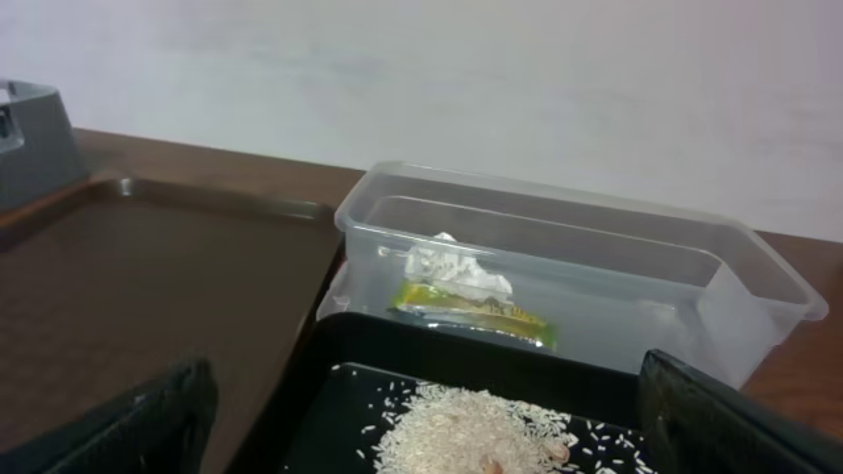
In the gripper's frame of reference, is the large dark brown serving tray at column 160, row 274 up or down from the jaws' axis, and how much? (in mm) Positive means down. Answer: +117
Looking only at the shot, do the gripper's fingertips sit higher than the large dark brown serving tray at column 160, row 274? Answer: no
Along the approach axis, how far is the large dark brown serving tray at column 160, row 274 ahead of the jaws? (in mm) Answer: 255
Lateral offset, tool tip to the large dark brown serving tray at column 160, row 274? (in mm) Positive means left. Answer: +231
